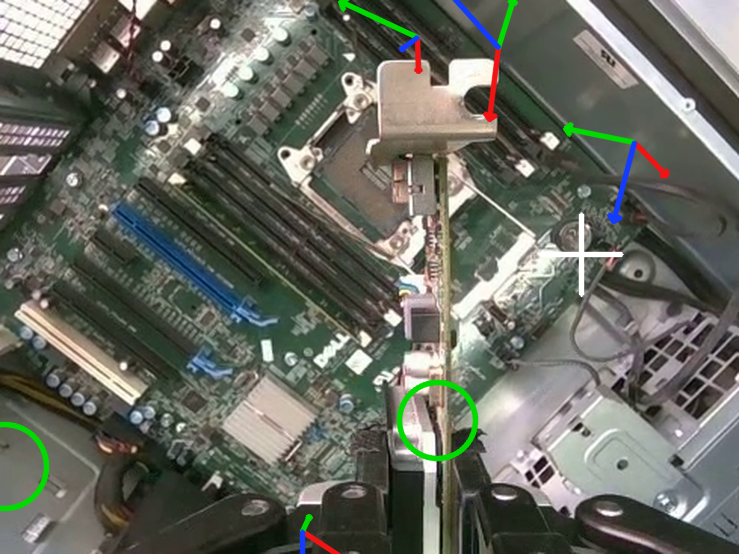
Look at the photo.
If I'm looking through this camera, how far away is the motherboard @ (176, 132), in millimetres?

341 millimeters

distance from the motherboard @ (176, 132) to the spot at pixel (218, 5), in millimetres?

74 millimeters

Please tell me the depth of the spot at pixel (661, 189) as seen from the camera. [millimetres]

271 millimeters

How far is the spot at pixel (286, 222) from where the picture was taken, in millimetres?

350 millimeters

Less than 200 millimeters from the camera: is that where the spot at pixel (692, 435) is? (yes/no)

no

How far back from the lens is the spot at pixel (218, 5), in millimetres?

329 millimeters

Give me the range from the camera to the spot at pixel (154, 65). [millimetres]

332 millimeters

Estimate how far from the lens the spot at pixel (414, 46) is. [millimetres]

334 millimeters

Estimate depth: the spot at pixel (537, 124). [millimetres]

342 millimeters

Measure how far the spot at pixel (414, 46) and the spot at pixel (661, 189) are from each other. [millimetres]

155 millimeters

